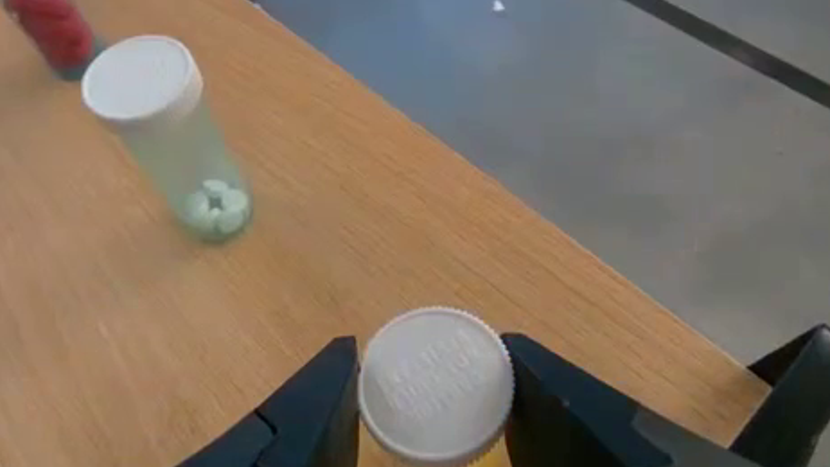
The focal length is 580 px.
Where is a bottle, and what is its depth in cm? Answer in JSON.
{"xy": [142, 85], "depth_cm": 13.2}
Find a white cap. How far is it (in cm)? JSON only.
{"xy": [433, 394], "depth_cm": 9.6}
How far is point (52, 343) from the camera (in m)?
0.17
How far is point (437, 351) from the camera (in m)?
0.10
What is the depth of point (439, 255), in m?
0.17
